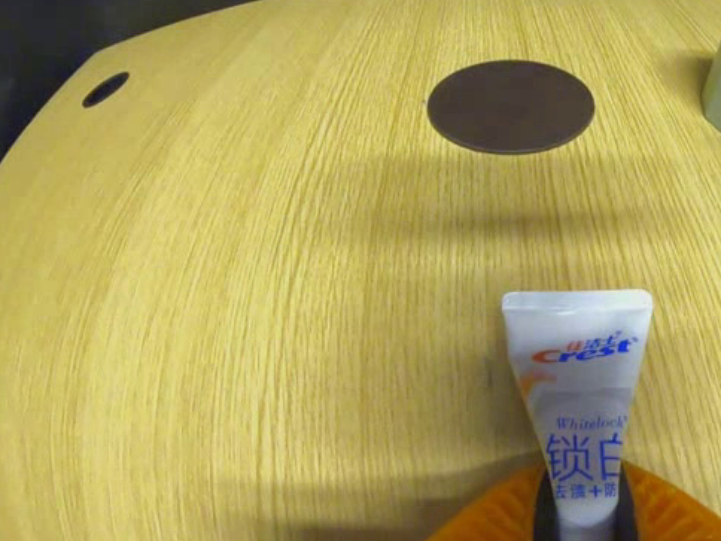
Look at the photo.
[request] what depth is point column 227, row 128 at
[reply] Close to 32.1 centimetres.
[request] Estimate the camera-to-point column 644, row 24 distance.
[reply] Roughly 29.3 centimetres from the viewpoint.
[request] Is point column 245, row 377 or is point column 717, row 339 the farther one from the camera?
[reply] point column 245, row 377
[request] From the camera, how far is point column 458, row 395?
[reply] Its depth is about 17.7 centimetres.
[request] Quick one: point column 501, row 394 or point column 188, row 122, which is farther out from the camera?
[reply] The farther one is point column 188, row 122.
